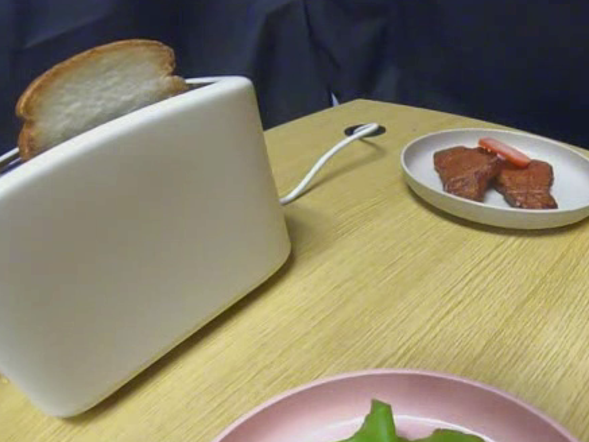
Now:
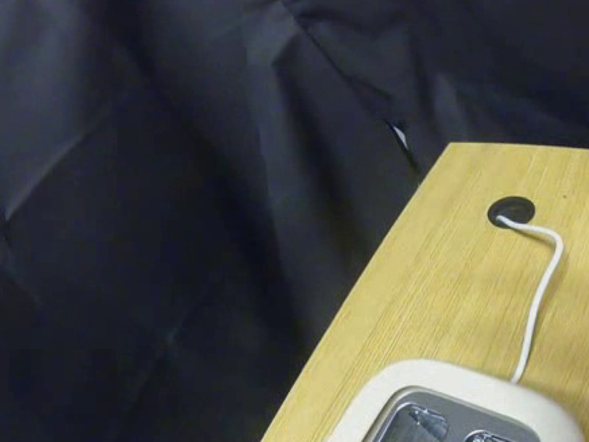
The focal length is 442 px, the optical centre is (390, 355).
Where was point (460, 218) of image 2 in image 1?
[325, 128]
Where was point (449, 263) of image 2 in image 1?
[293, 150]
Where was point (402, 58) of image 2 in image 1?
[368, 41]
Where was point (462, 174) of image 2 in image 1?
[352, 112]
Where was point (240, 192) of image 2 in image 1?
hidden
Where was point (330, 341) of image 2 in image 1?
hidden
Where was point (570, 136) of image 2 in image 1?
hidden
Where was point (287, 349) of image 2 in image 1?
hidden
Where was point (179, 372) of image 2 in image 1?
hidden
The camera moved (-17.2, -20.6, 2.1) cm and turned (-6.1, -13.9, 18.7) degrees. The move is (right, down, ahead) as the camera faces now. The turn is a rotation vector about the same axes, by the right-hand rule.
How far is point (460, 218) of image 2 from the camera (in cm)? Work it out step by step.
Match in image 1: (325, 128)
Lens distortion: too large to triangulate
Estimated depth ~ 51.3 cm
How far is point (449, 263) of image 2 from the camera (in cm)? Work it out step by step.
Match in image 1: (293, 150)
Lens distortion: too large to triangulate
Estimated depth ~ 48.3 cm
